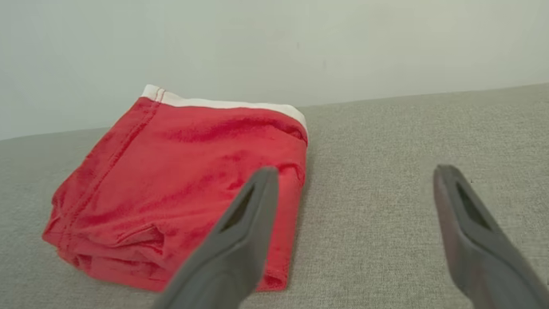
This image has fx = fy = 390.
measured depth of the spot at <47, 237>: 11.1 in.
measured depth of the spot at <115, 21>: 27.6 in.
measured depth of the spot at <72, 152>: 20.0 in.
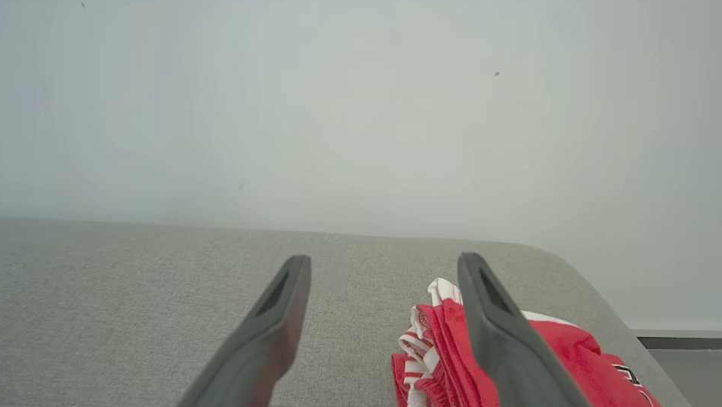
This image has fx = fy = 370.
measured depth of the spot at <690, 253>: 25.0 in.
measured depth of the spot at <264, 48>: 21.9 in.
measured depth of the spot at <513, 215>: 24.7 in.
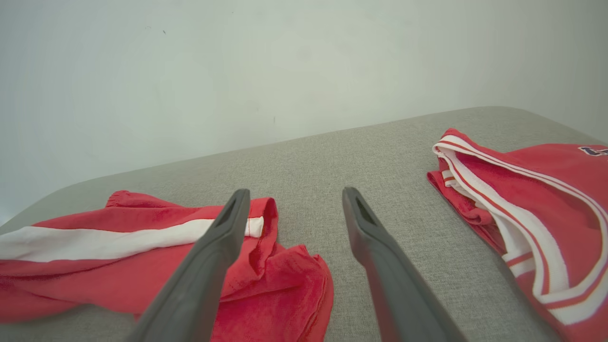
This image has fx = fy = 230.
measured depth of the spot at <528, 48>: 18.9 in.
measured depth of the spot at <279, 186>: 11.6 in.
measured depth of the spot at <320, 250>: 8.1 in.
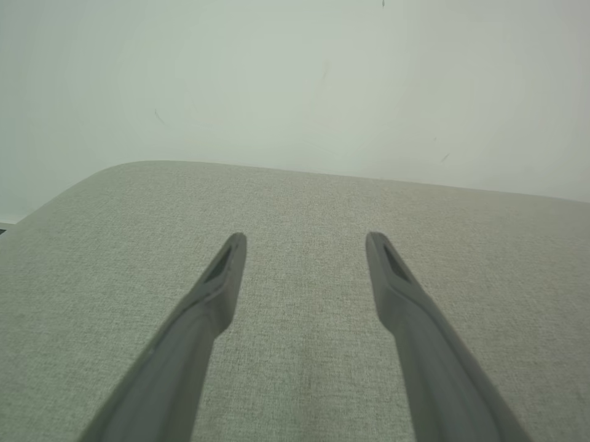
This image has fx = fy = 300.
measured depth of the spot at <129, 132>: 25.4 in.
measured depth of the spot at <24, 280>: 9.7 in.
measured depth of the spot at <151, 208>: 13.5 in.
